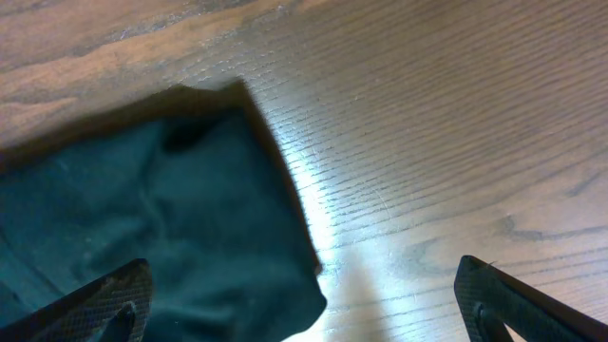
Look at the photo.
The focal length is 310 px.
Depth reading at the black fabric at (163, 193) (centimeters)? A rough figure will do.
approx. 20 centimetres
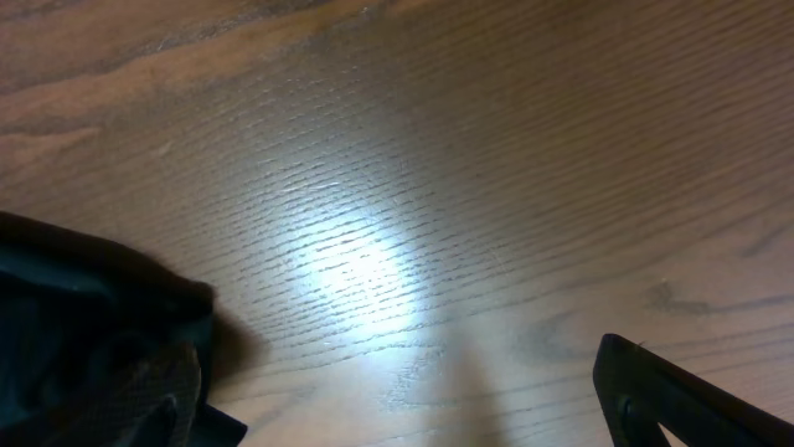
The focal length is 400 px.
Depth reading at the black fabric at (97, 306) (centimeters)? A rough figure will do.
approx. 21 centimetres
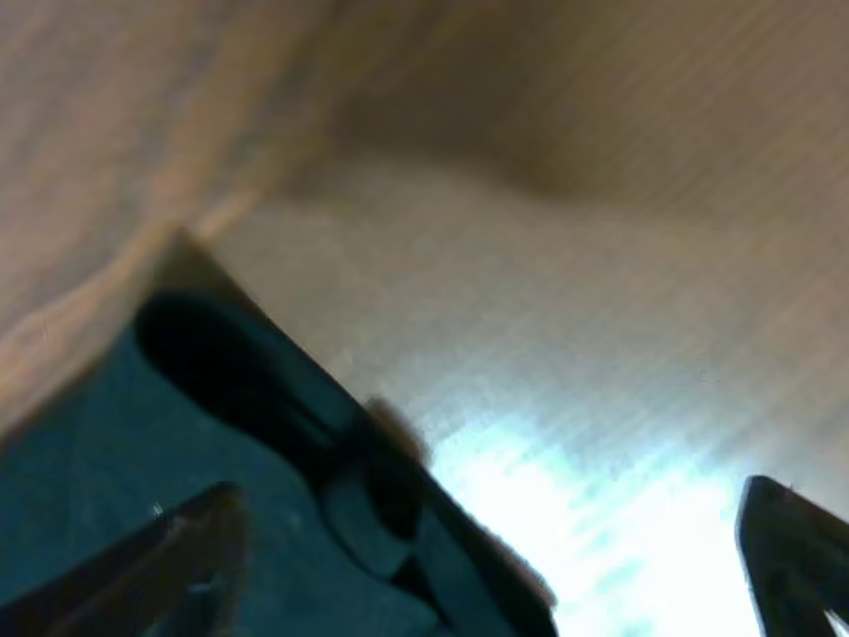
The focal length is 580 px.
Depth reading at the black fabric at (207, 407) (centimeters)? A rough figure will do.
approx. 18 centimetres
